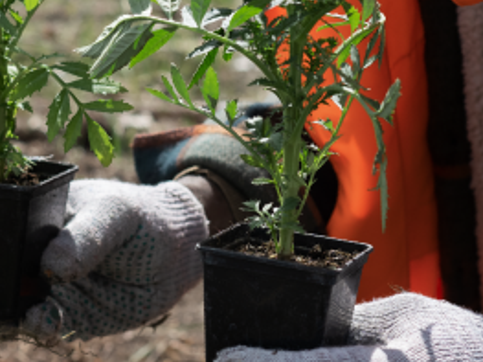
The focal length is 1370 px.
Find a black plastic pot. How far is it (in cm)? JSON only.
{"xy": [276, 294], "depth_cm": 79.7}
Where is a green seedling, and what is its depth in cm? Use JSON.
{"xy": [272, 24], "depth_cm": 77.5}
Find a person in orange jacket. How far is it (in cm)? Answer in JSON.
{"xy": [430, 147], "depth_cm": 102.3}
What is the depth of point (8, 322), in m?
0.871
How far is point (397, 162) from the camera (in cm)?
97.7
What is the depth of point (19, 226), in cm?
84.3
